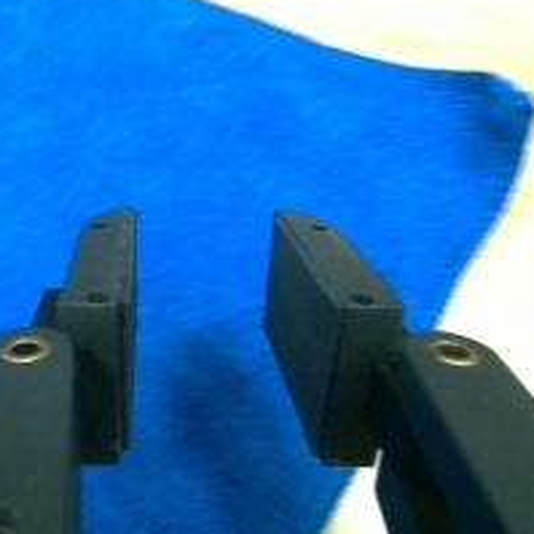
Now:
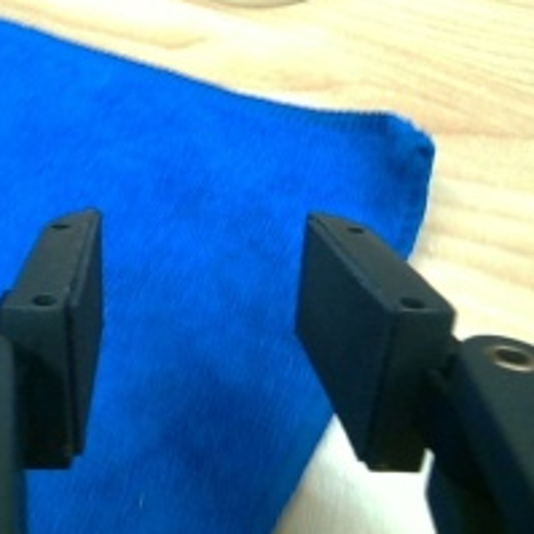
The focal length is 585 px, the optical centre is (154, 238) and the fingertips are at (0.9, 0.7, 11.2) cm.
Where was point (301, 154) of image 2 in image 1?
[389, 111]
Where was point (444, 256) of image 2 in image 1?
[533, 220]
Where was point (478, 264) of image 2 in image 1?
out of view
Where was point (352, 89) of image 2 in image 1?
[448, 46]
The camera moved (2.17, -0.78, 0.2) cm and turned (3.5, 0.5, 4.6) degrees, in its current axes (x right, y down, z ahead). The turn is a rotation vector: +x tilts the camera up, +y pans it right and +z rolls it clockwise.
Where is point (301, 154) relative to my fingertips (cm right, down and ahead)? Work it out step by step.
Match in image 1: (389, 111)
Lens distortion: small
Without the rotation = (389, 111) rotated by (-3.5, -0.5, -4.6) degrees = (371, 130)
Disparity in x = 371 - 301 = 70 px
Pixels from centre = 371 - 154 = 217 px
Depth = (focal length · move right - pixels from centre · move ahead) / disparity = (585 · 2.17 - 217 · 0.2) / 70 = (1269.45 - 43.4) / 70 = 1226.05 / 70 = 17.5 cm
Right of the camera = (x - centre x) · depth / focal length = (301 - 154) · 17.5 / 585 = 4.4 cm
Down from the camera = (y - centre y) · depth / focal length = (154 - 238) · 17.5 / 585 = -2.5 cm
Offset = (right, down, depth) - fingertips = (4.4, -2.5, 17.5) - (0.9, 0.7, 11.2) = (3.5, -3.2, 6.3) cm
Between the fingers? no
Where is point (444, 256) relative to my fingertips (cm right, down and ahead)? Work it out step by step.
Match in image 1: (533, 220)
Lens distortion: small
Without the rotation = (533, 220) rotated by (-3.5, -0.5, -4.6) degrees = (524, 226)
Disparity in x = 524 - 444 = 80 px
Pixels from centre = 524 - 154 = 370 px
Depth = (focal length · move right - pixels from centre · move ahead) / disparity = (585 · 2.17 - 370 · 0.2) / 80 = (1269.45 - 74) / 80 = 1195.45 / 80 = 14.9 cm
Right of the camera = (x - centre x) · depth / focal length = (444 - 154) · 14.9 / 585 = 7.4 cm
Down from the camera = (y - centre y) · depth / focal length = (256 - 238) · 14.9 / 585 = 0.5 cm
Offset = (right, down, depth) - fingertips = (7.4, 0.5, 14.9) - (0.9, 0.7, 11.2) = (6.5, -0.2, 3.7) cm
Between the fingers? no
